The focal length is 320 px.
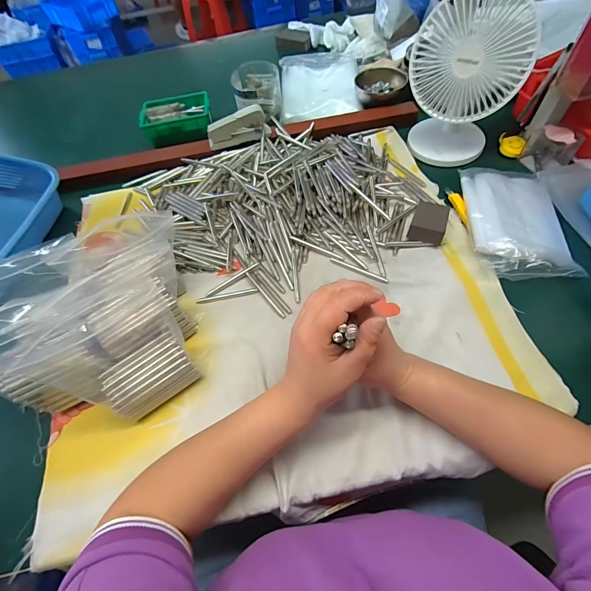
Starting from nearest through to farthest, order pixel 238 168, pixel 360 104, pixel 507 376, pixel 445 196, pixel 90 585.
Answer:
1. pixel 90 585
2. pixel 507 376
3. pixel 445 196
4. pixel 238 168
5. pixel 360 104

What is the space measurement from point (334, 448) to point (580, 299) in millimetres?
412

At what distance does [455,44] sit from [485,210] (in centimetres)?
25.1

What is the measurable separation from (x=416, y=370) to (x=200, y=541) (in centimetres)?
39.7

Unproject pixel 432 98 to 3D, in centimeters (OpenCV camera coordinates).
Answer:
(22.8, -32.7, 53.3)

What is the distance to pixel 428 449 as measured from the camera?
34.8cm

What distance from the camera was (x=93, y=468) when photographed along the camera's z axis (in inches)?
14.75

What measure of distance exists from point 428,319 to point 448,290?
56 mm

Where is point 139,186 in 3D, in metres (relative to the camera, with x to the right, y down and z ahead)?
(-0.315, -0.219, 0.645)

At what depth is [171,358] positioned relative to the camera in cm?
38.5

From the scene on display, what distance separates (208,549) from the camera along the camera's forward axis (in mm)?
457

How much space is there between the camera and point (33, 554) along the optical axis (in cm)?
33.4

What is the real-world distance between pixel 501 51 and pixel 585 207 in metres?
0.26

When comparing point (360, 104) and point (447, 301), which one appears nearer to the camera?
point (447, 301)

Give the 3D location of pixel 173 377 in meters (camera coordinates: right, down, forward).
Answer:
(-0.146, 0.099, 0.385)

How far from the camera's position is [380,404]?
0.38 metres

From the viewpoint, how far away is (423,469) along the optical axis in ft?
1.12

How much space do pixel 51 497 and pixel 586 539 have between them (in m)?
0.50

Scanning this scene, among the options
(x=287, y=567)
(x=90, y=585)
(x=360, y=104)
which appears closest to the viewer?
(x=90, y=585)

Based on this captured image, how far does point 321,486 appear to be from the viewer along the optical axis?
0.34 m

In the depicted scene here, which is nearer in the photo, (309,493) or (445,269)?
(309,493)

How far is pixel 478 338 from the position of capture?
0.41m

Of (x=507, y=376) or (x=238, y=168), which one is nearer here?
(x=507, y=376)
